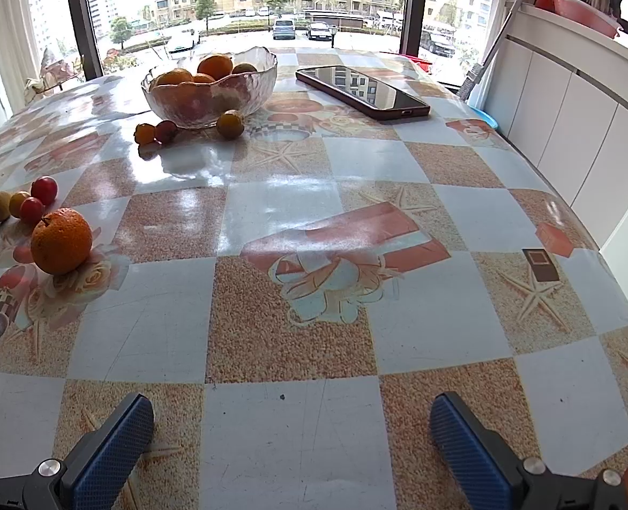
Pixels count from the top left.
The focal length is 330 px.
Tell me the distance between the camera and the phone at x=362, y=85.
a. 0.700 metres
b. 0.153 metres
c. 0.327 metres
c. 0.327 metres
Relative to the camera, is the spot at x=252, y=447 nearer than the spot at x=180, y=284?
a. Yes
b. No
a. Yes
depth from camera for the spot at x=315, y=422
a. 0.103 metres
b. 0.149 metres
a. 0.103 metres
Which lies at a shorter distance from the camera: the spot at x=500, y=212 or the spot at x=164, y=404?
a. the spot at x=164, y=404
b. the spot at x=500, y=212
a. the spot at x=164, y=404
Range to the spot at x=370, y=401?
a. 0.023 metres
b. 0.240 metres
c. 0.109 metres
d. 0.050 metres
c. 0.109 metres
